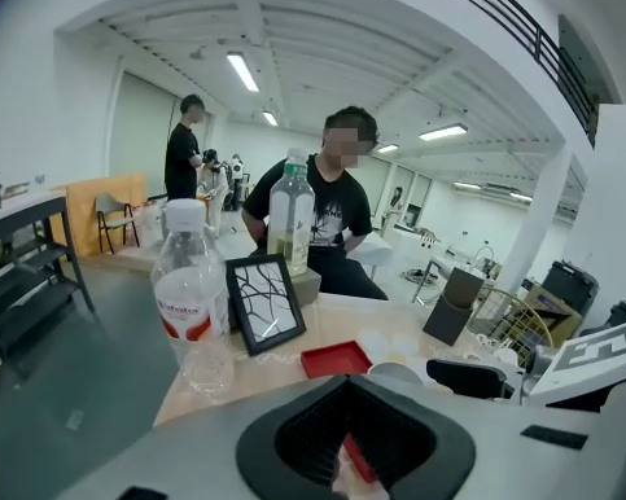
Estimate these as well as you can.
**Question:** Work out which of the point at (425,172) and the point at (450,330) is closer to the camera.
**Answer:** The point at (450,330) is nearer the lens.

**Question:** Is it the case that the point at (513,167) is closer to the camera than the point at (423,328)?
**Answer:** No

**Question:** which one closer to camera, the point at (370,321) or the point at (440,174)?
**Answer:** The point at (370,321) is closer to the camera.

**Question:** Range to the point at (271,215)?
**Answer:** About 37.6 centimeters from the camera.

**Question:** Estimate how far the point at (513,167) lies from the point at (271,215) in the physical scene.
**Answer:** About 484.5 centimeters, straight-line.

